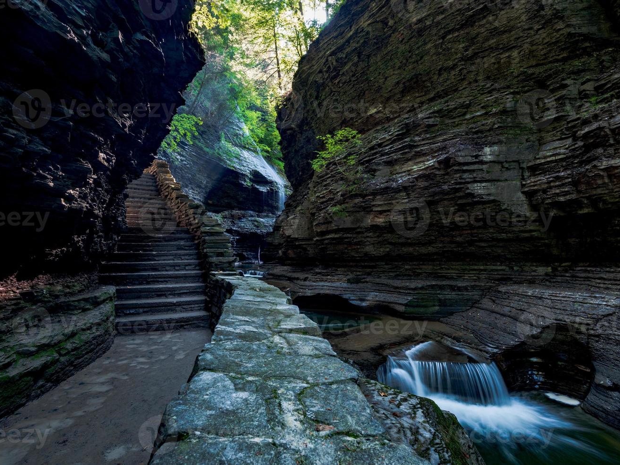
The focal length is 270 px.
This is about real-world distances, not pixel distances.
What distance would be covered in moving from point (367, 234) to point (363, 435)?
8974mm

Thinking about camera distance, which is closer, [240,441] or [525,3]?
[240,441]

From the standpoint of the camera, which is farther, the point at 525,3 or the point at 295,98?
the point at 295,98

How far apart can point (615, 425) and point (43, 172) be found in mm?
9133

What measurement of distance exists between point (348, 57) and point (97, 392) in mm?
14844

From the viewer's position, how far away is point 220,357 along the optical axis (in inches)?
86.6

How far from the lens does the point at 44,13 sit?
9.77ft

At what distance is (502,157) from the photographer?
7680 mm

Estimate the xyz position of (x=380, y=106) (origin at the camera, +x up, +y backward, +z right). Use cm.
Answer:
(541, -1173, 307)

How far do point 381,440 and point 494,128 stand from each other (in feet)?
30.8

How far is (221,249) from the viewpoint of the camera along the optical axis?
316 inches

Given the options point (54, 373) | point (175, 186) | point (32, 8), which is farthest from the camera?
point (175, 186)

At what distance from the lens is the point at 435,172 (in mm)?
8358

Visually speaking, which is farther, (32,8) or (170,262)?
(170,262)

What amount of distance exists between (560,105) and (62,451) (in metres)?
11.6

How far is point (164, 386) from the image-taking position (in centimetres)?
358

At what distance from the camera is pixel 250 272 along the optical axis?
14944 mm

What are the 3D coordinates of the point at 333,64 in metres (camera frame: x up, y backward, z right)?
(8.53, -13.91, 1.21)

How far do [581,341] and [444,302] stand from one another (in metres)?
3.10

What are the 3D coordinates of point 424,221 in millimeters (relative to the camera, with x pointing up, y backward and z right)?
(354, -8675, 3676)

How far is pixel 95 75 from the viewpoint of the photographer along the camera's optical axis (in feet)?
12.7

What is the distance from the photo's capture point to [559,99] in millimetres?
7368

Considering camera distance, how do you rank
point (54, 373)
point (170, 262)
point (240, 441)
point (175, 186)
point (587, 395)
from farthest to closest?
point (175, 186)
point (170, 262)
point (587, 395)
point (54, 373)
point (240, 441)
